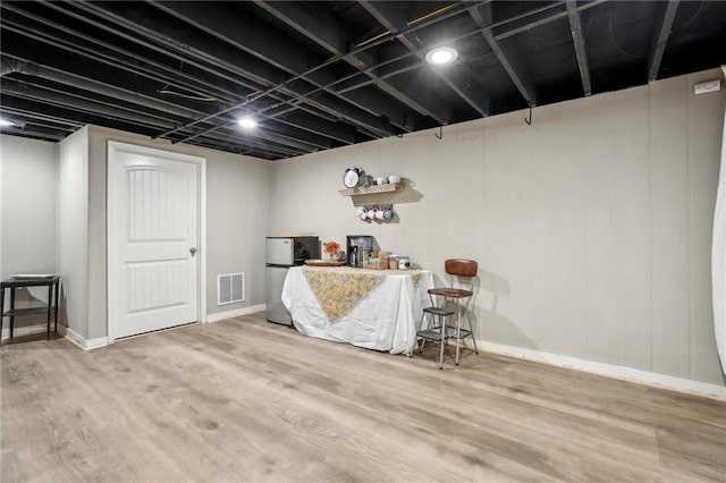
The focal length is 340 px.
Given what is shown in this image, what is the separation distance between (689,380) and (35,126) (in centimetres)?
648

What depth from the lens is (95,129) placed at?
3.63m

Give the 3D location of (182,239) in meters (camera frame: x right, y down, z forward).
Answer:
(-2.34, -0.02, 4.39)

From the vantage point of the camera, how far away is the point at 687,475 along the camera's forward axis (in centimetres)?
166

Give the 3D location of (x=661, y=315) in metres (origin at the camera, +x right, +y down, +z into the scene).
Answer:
(2.32, 0.58, 2.64)

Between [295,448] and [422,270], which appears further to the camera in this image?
[422,270]

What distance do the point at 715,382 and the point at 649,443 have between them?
1.09 m

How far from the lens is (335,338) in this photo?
12.4 feet

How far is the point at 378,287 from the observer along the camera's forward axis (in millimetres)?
3455

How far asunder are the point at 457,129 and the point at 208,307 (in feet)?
12.8

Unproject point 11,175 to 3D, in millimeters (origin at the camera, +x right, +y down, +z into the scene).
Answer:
(-3991, -754, 3867)

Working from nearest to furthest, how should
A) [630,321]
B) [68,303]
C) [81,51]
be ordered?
[81,51]
[630,321]
[68,303]

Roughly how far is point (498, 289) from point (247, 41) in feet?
9.71

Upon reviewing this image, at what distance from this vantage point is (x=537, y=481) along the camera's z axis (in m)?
1.62

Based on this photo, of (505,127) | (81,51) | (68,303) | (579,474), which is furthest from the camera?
(68,303)

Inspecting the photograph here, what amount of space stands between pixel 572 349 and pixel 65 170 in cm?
574

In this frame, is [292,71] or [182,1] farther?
[292,71]

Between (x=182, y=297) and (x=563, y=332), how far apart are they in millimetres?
4351

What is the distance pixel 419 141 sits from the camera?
12.8ft

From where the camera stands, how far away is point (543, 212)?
10.3 ft

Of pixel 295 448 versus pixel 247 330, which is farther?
pixel 247 330

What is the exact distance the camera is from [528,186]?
10.5 ft

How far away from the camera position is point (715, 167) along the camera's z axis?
2.45 metres
